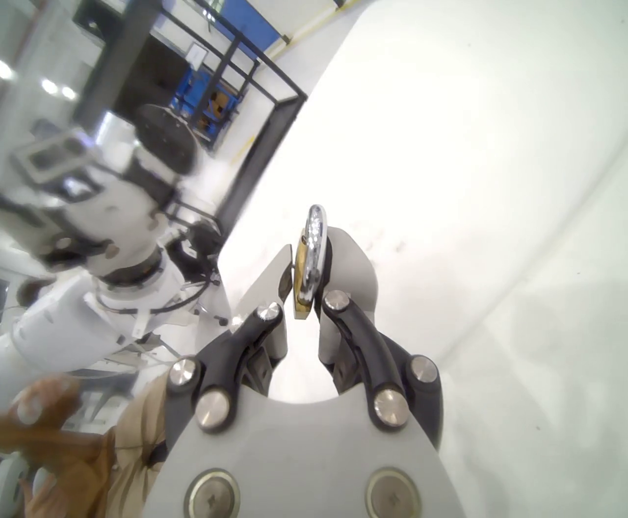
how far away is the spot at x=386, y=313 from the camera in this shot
0.173 metres.
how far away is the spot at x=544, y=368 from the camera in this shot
0.103 metres.
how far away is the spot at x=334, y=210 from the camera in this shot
0.264 metres.
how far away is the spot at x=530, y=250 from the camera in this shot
0.124 metres.
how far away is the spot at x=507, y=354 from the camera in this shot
0.115 metres.
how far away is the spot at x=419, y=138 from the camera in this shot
0.212 metres.
